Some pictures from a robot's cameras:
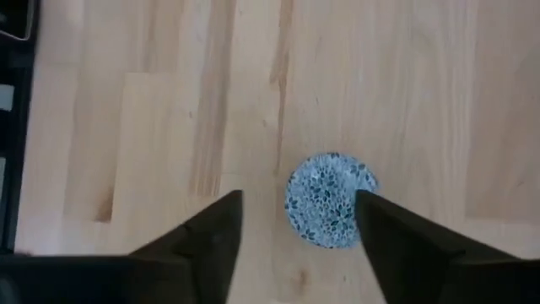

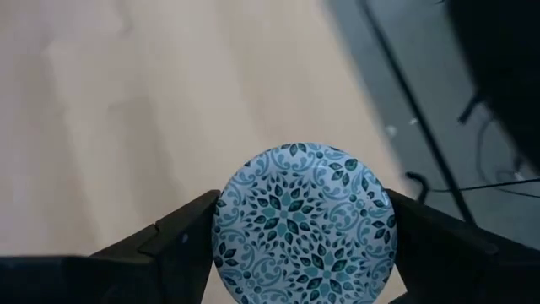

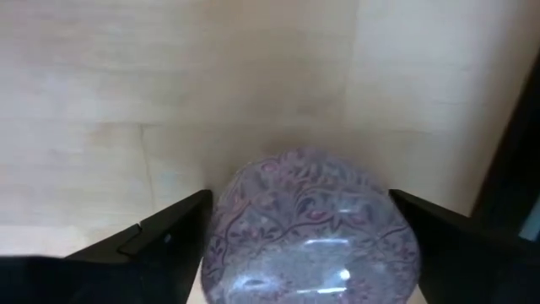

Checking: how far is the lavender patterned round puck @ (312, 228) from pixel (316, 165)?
20 mm
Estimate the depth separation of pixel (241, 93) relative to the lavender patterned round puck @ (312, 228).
22 mm
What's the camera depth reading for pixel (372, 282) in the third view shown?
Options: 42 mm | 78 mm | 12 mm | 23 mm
78 mm
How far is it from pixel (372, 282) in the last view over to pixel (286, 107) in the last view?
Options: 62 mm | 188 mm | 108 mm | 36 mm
62 mm
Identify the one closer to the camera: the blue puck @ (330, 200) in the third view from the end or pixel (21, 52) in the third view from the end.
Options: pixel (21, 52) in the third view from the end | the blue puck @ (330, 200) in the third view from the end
the blue puck @ (330, 200) in the third view from the end
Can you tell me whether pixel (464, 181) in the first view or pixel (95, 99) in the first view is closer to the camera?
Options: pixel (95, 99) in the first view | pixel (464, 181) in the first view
pixel (464, 181) in the first view
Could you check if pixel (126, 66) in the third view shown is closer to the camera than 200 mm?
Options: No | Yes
Yes
